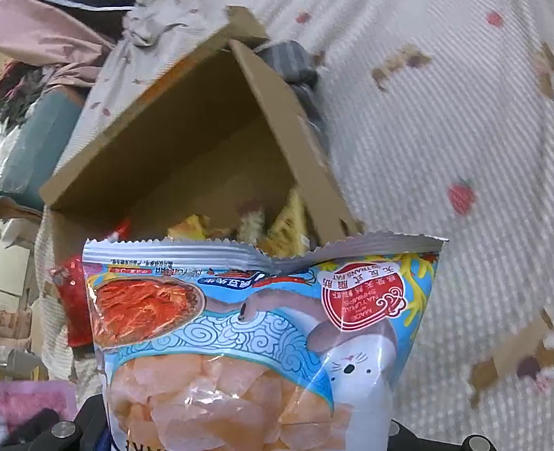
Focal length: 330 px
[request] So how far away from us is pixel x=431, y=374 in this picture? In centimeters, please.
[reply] About 17.9 cm.
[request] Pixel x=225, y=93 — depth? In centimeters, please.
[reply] Roughly 26.5 cm from the viewpoint.
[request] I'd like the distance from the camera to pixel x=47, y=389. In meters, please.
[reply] 0.195 m, roughly.
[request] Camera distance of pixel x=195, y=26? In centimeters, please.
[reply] 70.1 cm from the camera.
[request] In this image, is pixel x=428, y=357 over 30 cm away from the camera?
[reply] no
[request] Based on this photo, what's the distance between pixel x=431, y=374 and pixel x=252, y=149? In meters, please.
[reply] They're about 0.245 m apart.
